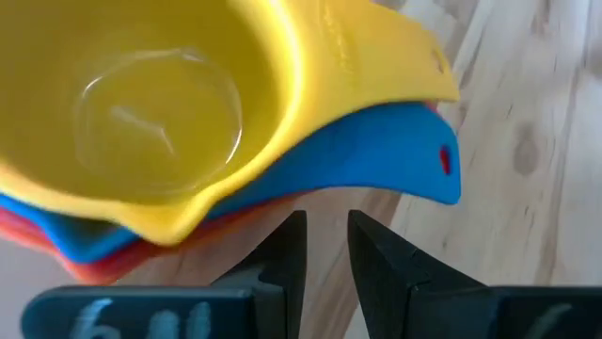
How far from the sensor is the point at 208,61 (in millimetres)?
102

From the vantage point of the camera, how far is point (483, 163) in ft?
0.556

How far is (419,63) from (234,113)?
6.1cm

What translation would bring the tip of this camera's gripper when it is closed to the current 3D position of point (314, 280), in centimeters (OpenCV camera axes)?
(-0.5, 2.5, 1.6)

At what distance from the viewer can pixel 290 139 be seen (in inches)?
2.49

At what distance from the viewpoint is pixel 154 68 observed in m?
0.099

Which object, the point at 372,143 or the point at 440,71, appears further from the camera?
the point at 440,71

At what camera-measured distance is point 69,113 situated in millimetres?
83

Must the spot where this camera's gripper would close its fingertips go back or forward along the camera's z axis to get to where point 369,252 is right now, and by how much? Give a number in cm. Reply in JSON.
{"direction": "back", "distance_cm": 2.8}

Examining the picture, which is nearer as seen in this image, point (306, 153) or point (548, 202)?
point (306, 153)

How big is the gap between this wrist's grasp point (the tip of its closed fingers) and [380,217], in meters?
0.041

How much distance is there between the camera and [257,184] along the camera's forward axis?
64 mm

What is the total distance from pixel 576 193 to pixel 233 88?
0.214 m

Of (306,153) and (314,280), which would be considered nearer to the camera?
(306,153)

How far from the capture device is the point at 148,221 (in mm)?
51

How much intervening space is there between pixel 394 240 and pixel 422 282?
0.021 meters

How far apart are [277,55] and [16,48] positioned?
0.061 metres

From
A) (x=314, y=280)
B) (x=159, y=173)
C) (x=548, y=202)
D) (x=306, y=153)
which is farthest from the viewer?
(x=548, y=202)

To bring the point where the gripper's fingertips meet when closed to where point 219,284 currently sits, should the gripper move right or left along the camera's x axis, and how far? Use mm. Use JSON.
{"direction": "left", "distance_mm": 26}

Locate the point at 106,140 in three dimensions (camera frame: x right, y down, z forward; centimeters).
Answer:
(-5.7, -0.9, 8.8)

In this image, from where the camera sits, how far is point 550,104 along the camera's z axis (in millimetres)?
201

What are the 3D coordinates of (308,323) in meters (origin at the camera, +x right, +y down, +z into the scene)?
(0.002, 0.060, 0.121)

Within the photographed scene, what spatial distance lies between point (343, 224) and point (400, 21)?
0.082 meters

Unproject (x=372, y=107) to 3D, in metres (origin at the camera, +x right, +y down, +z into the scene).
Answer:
(0.018, -0.017, 0.081)

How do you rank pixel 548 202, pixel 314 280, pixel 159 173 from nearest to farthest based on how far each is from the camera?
pixel 159 173, pixel 314 280, pixel 548 202

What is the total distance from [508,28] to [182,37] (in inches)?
8.59

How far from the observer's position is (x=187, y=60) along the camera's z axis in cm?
10.2
